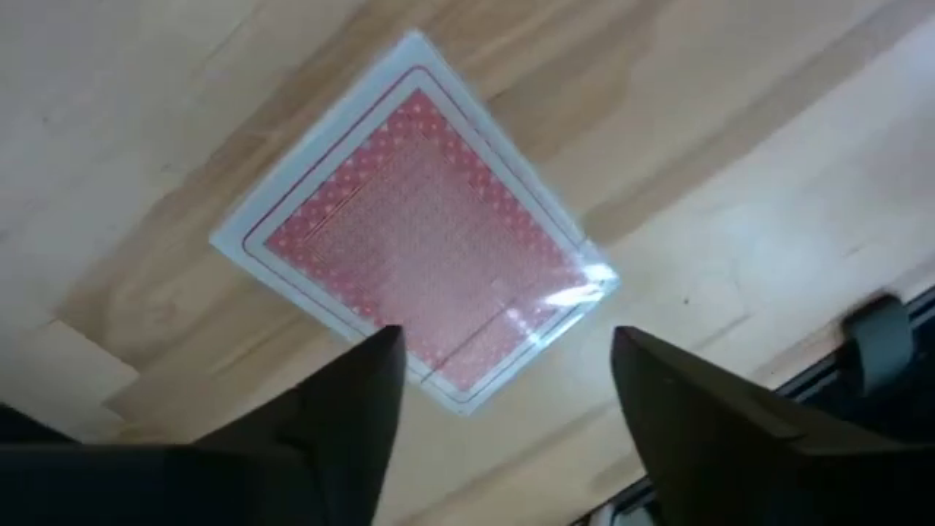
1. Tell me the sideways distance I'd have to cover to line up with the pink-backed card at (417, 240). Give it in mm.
Looks like 26 mm to the left.
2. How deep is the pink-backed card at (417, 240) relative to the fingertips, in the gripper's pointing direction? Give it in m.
Roughly 0.042 m ahead of the tips.
